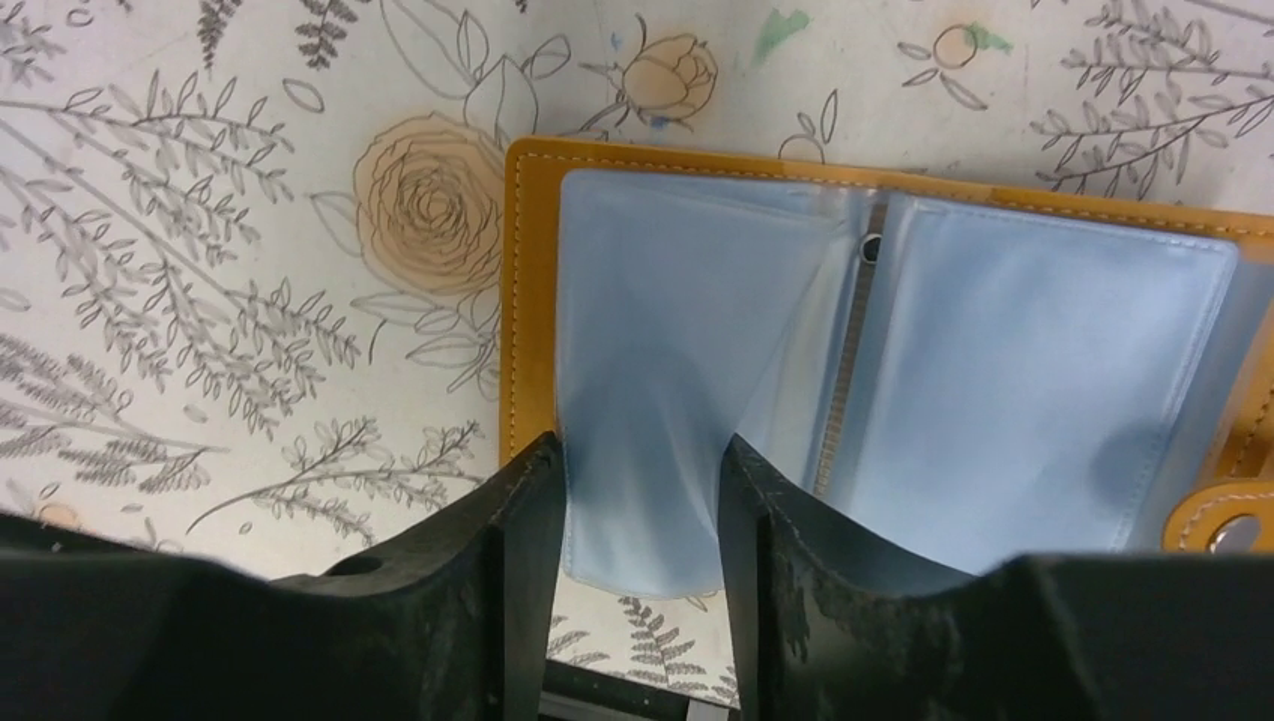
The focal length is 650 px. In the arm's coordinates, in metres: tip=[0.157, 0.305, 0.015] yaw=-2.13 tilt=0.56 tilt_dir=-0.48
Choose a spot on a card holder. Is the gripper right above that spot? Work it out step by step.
Card holder: pixel (526, 302)
Spot straight below the gripper: (639, 447)
Error right in the picture ≈ -0.026 m
Error up in the picture ≈ 0.032 m
Picture right, in the arm's axes = (cos(yaw), sin(yaw)) = (cos(-2.13), sin(-2.13)) = (-0.531, -0.848)
Picture up, in the arm's axes = (-sin(yaw), cos(yaw)) = (0.848, -0.531)
Move = error right × picture right + error up × picture up = -0.026 × (-0.531, -0.848) + 0.032 × (0.848, -0.531) = (0.041, 0.005) m
Goal = tip + move = (0.157, 0.305) + (0.041, 0.005) = (0.198, 0.310) m
Length of the move = √(0.041² + 0.005²) = 0.041 m
Lined up (within 0.02 m)? 0.041 ≥ 0.02, so no
